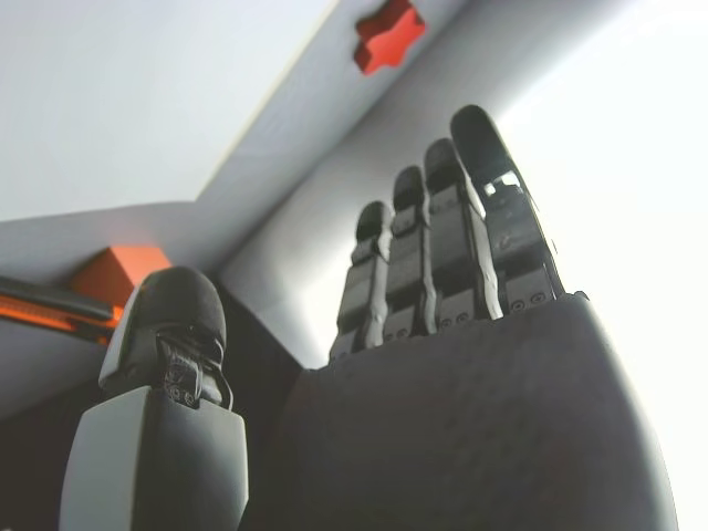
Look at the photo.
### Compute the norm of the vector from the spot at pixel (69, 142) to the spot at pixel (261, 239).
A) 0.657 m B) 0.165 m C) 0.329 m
C)

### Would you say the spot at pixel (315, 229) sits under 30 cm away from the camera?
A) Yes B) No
B)

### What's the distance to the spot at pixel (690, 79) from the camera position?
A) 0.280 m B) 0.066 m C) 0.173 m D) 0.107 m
A)

